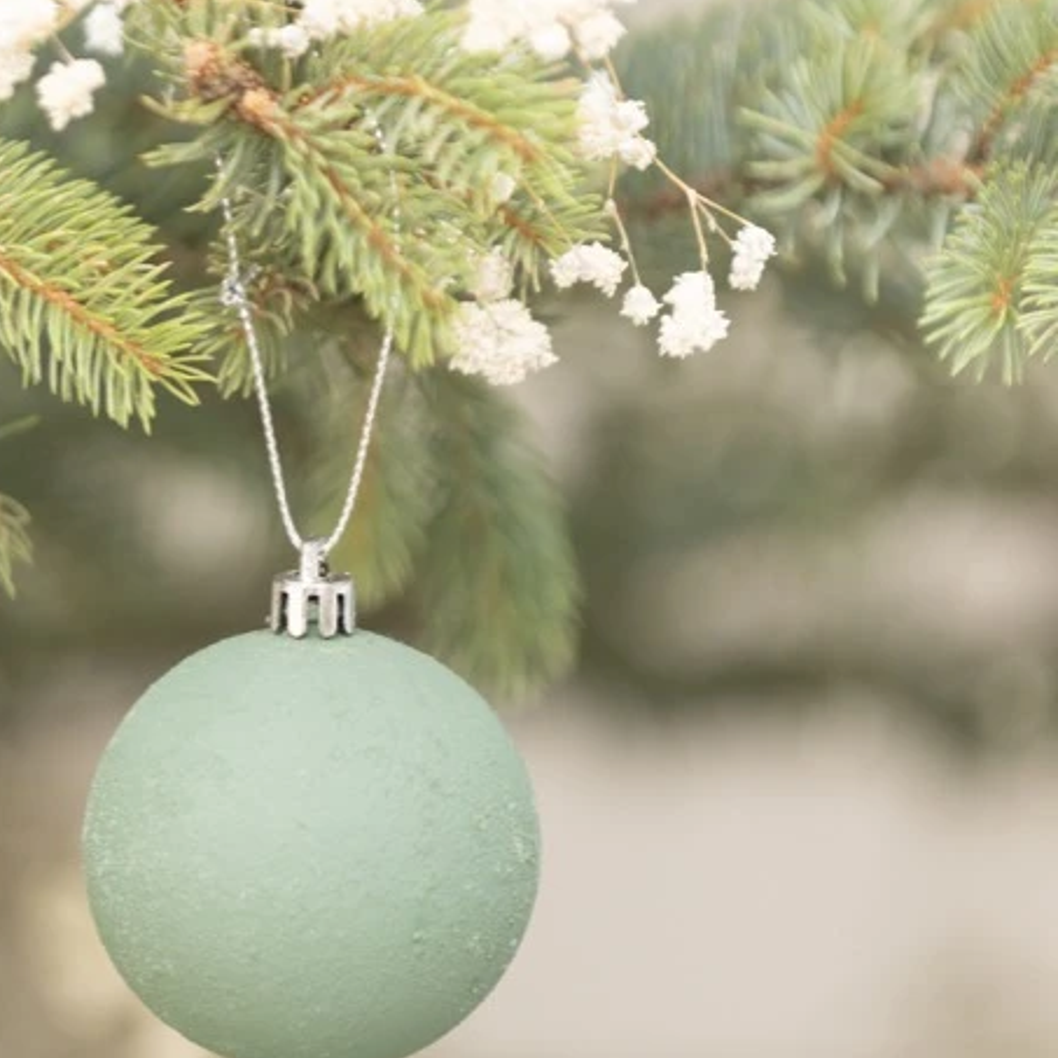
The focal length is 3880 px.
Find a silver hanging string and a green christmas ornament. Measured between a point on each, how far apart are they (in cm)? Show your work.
Silver hanging string: at (267, 405), depth ≈ 54.2 cm
Green christmas ornament: at (314, 823), depth ≈ 51.6 cm
Gap across the image ≈ 5.6 cm
Depth gap = 54.2 − 51.6 = 2.6 cm
Straight-line distance = √(gap across the image² + depth gap²) = √(5.6² + 2.6²) = 6.2 cm
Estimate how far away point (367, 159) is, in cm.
50.0
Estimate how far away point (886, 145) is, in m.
0.557
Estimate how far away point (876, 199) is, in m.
0.558
